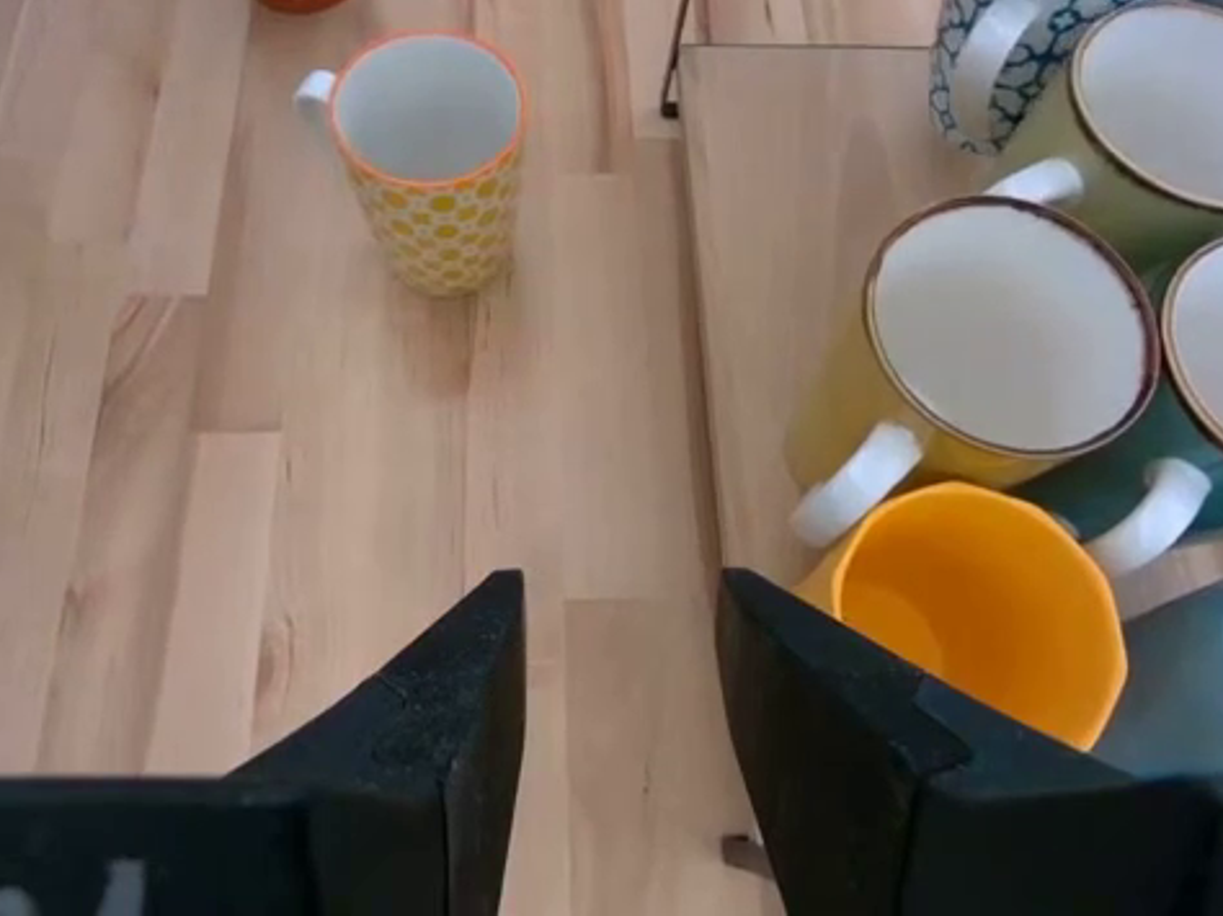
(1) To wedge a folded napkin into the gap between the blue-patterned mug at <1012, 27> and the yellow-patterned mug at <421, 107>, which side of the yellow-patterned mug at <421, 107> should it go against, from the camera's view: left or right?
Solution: right
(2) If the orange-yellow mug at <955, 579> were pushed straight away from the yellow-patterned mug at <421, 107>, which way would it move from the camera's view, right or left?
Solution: right
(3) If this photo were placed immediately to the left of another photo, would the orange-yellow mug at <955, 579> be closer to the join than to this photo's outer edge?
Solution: yes
